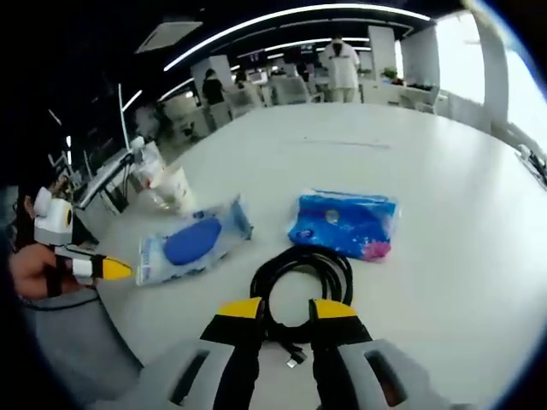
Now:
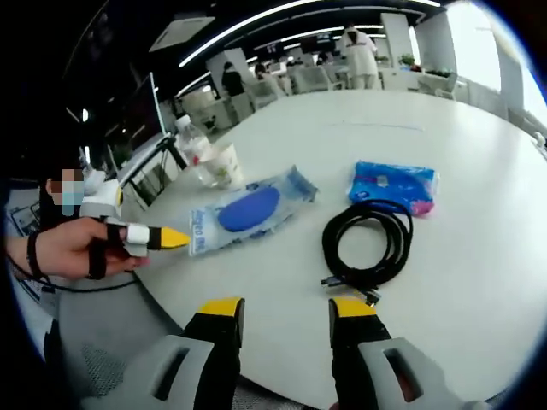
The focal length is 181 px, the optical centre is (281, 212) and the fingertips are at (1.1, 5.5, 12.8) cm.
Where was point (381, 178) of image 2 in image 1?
[331, 213]
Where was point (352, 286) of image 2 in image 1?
[278, 341]
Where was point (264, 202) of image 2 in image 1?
[205, 236]
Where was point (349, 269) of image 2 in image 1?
[275, 324]
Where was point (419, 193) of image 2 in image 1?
[374, 232]
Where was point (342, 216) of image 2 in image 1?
[276, 261]
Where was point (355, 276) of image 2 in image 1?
[278, 333]
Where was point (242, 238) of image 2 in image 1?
[180, 275]
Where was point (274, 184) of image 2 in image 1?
[218, 215]
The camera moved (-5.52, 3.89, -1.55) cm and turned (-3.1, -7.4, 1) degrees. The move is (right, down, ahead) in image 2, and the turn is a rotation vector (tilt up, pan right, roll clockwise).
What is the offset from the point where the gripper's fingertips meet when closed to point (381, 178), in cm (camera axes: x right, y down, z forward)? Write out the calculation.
Match in image 1: (331, 213)
Lens distortion: too large to triangulate
Depth by eye ≈ 24.1 cm
Right of the camera ≈ 15.1 cm
Down from the camera ≈ -5.1 cm
Offset = (right, down, depth) - fingertips = (15.1, -5.1, 24.1) - (1.1, 5.5, 12.8) = (14.0, -10.6, 11.3) cm
If I closed now, would that point be between the fingertips? no
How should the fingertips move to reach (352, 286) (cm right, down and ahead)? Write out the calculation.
Match in image 1: (278, 341)
Lens distortion: too large to triangulate
Depth by eye ≈ 16.2 cm
Right of the camera ≈ 7.2 cm
Down from the camera ≈ 7.5 cm
Offset = (right, down, depth) - fingertips = (7.2, 7.5, 16.2) - (1.1, 5.5, 12.8) = (6.1, 2.0, 3.4) cm
If I closed now, would that point be between the fingertips? no
